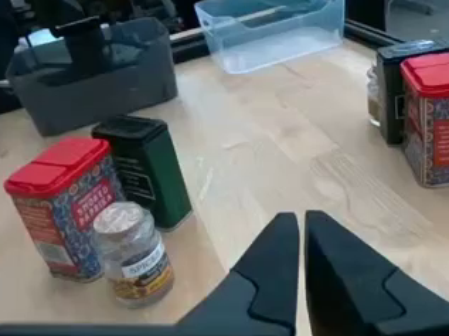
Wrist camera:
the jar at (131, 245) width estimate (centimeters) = 3.6
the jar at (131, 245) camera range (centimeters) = 27.3
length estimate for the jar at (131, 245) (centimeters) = 6.7
